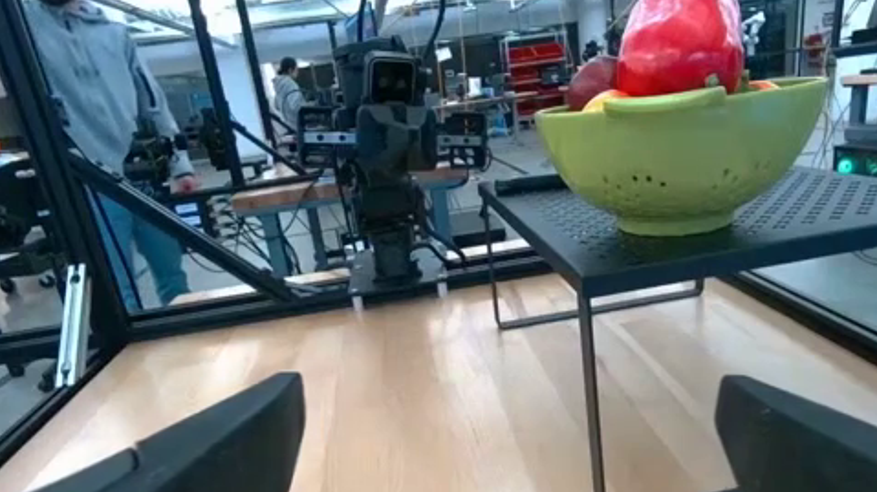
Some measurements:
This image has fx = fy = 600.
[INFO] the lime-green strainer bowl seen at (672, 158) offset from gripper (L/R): 0.087 m right
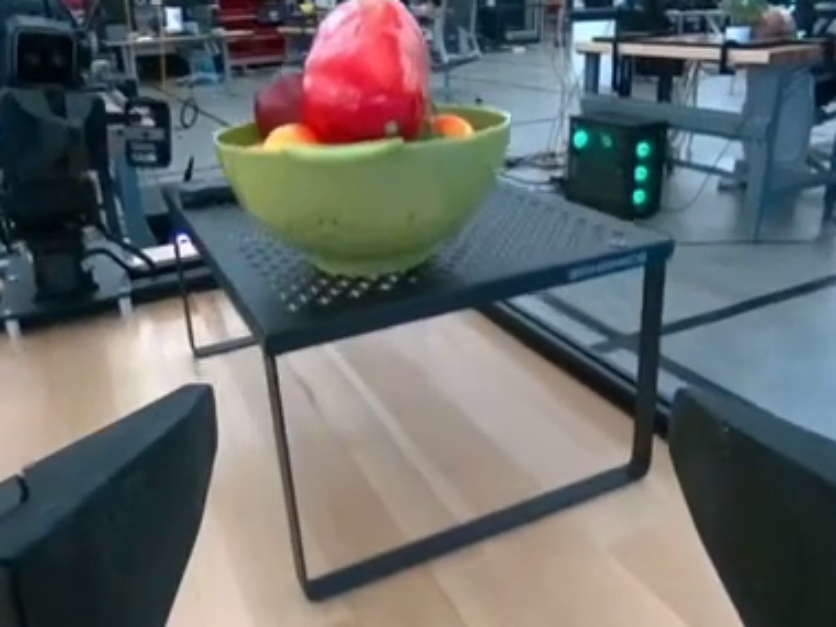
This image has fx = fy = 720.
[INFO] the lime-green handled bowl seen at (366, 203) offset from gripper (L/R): 0.019 m left
